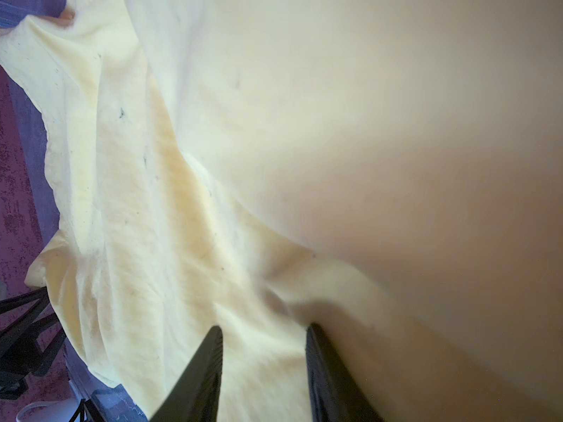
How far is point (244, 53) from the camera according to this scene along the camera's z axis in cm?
7.2

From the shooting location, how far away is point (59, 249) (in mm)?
274

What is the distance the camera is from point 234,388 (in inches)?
4.71

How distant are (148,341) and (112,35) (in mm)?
188

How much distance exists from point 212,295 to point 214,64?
0.324 ft

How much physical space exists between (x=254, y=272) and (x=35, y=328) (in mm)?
359

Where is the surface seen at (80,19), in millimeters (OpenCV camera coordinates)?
(-130, -116, 139)

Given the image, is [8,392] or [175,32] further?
[8,392]

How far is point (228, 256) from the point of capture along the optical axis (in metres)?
0.114

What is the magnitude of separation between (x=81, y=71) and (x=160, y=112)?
4.29 inches

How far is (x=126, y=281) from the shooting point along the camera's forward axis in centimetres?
16.2

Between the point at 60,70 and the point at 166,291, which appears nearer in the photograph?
the point at 166,291

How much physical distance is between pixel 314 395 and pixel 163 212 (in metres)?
0.102

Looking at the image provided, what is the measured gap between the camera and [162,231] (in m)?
0.126

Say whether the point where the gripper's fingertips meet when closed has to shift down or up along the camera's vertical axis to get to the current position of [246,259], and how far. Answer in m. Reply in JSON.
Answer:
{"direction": "up", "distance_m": 0.028}

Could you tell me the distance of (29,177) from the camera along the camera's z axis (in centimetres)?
45.3

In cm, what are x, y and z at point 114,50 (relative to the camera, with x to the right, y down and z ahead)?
(-10.6, -9.5, 13.9)

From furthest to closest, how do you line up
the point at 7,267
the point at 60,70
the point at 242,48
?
1. the point at 7,267
2. the point at 60,70
3. the point at 242,48

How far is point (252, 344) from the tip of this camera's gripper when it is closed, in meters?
0.021

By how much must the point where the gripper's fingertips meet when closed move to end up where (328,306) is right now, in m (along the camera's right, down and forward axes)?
(0.026, -0.015, -0.004)

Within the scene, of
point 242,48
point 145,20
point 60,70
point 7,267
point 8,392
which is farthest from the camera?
point 7,267

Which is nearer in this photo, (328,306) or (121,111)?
(328,306)

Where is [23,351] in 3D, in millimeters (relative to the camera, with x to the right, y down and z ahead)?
(-308, 157, 260)

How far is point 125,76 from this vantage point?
0.136 meters

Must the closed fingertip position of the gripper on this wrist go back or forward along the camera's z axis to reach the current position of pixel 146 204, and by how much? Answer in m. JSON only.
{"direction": "forward", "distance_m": 0.046}

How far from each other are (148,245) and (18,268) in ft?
2.041

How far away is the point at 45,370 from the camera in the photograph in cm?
27.2
